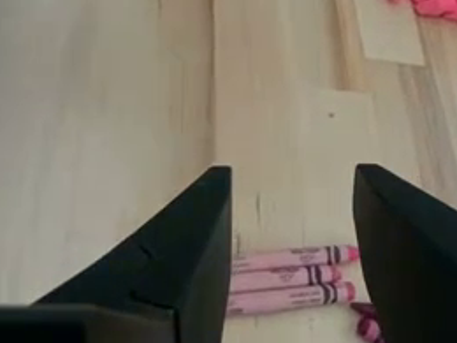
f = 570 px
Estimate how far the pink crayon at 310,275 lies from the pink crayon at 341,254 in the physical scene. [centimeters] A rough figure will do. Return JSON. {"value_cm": 2}
